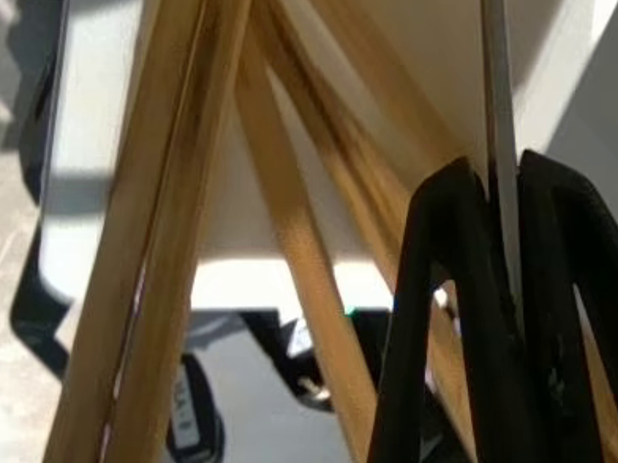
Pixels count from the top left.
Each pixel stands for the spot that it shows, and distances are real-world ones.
[INFO] Euclidean distance the spot at (8, 255) to the spot at (3, 357): 4.7 inches
[INFO] the spot at (114, 429) depth: 5.7 inches
[INFO] the spot at (203, 195) camera distance: 6.6 inches
[INFO] the spot at (384, 97) depth: 7.5 inches
[INFO] camera-to-spot at (8, 255) distance: 34.5 inches
[INFO] measured distance the spot at (114, 429) to the spot at (203, 195): 1.6 inches
[INFO] greater camera distance (the spot at (411, 144), the spot at (67, 233)): the spot at (411, 144)
[INFO] the spot at (3, 357) distance from lens: 37.3 inches
